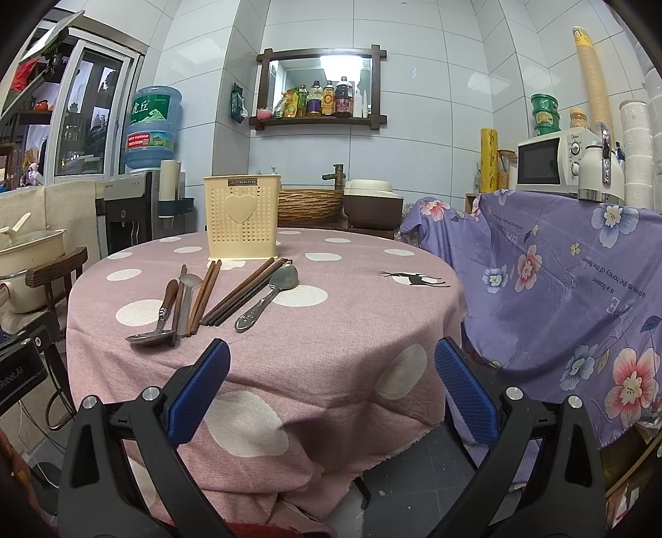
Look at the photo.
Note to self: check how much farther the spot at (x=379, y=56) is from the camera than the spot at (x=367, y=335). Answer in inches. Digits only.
33.9
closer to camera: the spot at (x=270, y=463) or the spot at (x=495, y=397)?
spot at (x=495, y=397)
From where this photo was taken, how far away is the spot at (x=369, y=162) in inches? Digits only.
51.2
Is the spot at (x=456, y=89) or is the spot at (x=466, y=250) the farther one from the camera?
spot at (x=456, y=89)
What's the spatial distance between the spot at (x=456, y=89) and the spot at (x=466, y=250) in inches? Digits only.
41.6
